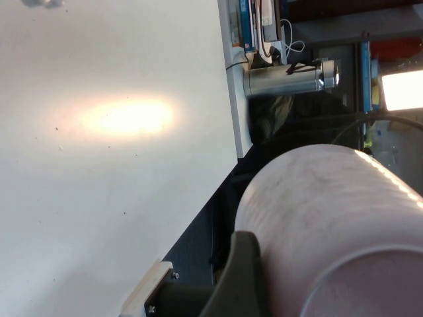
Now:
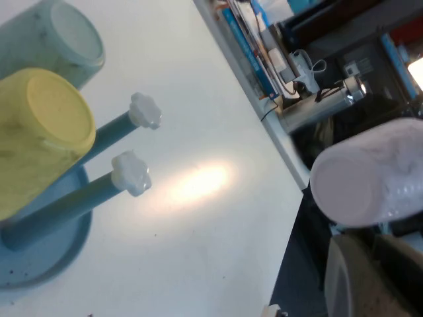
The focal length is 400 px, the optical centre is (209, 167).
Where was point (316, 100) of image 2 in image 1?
[288, 72]
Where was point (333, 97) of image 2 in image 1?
[305, 75]
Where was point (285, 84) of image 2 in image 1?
[264, 42]
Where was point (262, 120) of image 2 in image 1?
[227, 69]
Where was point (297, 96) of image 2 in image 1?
[270, 61]
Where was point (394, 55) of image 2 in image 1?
[366, 66]
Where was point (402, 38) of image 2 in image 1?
[379, 53]
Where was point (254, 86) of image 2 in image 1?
[232, 29]
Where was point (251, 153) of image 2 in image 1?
[204, 96]
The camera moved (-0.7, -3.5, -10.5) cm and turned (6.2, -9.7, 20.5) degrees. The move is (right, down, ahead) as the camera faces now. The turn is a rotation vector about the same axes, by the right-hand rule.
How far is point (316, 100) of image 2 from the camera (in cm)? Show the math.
Same point in image 1: (288, 72)
Lens distortion: small
Corrected for the turn = (288, 72) rotated by (-6.2, 9.7, -20.5) degrees = (325, 79)
Disparity in y = 79 − 100 = -21 px
Pixels from centre = 79 − 167 = -88 px
Depth = (focal length × move down − pixels from centre × move ahead) ÷ disparity = (400 × (-3.5) − (-88) × (-10.5)) ÷ (-21) = (-1400 − 924) ÷ (-21) = -2324 ÷ (-21) = 110.7 cm
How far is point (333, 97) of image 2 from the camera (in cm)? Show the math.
Same point in image 1: (305, 75)
Lens distortion: small
Corrected for the turn = (305, 75) rotated by (-6.2, 9.7, -20.5) degrees = (343, 75)
Disparity in y = 75 − 97 = -22 px
Pixels from centre = 75 − 167 = -92 px
Depth = (focal length × move down − pixels from centre × move ahead) ÷ disparity = (400 × (-3.5) − (-92) × (-10.5)) ÷ (-22) = (-1400 − 966) ÷ (-22) = -2366 ÷ (-22) = 107.5 cm
